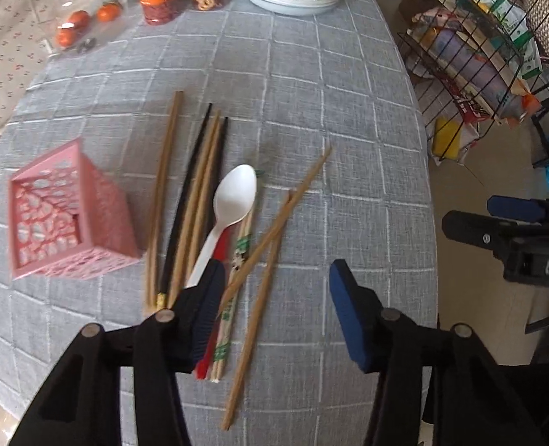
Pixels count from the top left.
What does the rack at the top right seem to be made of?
Dark metal wire
Give me the range from the camera to the surface at (86, 69).
It's 238 millimeters away.
Which object lies further away from the lens, the white spoon near (230, 205) or the grey checked tablecloth near (312, 75)?
The grey checked tablecloth is the farther one.
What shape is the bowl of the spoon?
Oval
By what amount is the surface at (193, 39) deeper than the pink perforated holder near (66, 213)?
Just about 95 millimeters.
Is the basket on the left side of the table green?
No, the basket on the left side of the table is pink.
